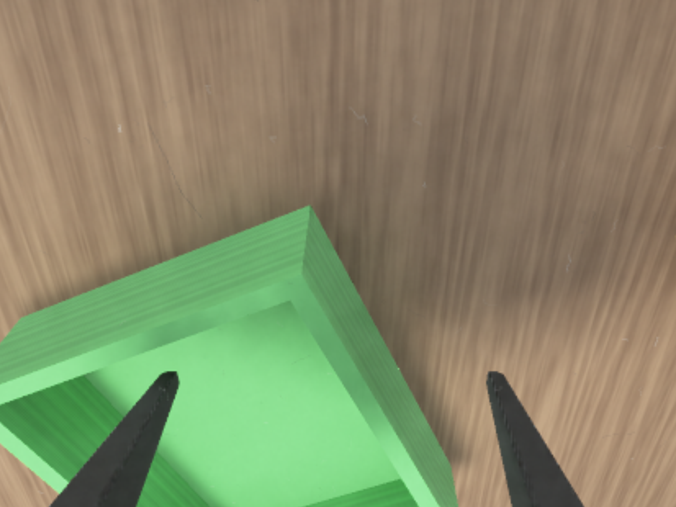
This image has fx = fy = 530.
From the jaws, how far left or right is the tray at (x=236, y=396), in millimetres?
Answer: Left: 31 millimeters.
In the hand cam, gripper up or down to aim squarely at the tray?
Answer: Down.
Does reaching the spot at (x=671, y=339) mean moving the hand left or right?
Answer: Right.
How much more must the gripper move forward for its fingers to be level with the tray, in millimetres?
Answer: About 18 millimeters.
